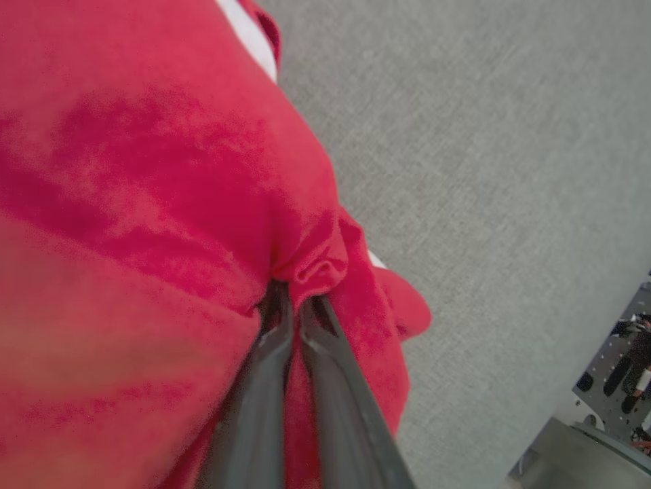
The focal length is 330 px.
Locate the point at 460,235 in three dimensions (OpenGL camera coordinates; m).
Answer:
(0.055, 0.004, -0.142)

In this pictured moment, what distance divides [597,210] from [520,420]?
10.4 centimetres

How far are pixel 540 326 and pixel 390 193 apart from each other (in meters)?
0.097

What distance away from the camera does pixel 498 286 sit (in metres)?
0.150

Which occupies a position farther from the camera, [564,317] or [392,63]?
[564,317]

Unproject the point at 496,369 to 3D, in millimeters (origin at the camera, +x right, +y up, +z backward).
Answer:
(77, -57, -157)

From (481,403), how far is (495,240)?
0.248 feet

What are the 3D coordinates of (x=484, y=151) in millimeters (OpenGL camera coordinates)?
(65, 38, -140)

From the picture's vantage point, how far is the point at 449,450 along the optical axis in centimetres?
15.8

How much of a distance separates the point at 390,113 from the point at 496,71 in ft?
0.165

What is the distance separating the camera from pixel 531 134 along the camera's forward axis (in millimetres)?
145

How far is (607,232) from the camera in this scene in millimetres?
163

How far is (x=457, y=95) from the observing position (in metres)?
0.135

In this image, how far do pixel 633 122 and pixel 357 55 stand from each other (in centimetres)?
13.8

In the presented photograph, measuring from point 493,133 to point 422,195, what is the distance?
0.132 ft

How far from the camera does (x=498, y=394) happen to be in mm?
159

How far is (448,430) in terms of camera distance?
0.510 ft

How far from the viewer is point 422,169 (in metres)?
0.134

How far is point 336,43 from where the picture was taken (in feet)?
0.408

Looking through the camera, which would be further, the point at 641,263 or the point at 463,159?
the point at 641,263
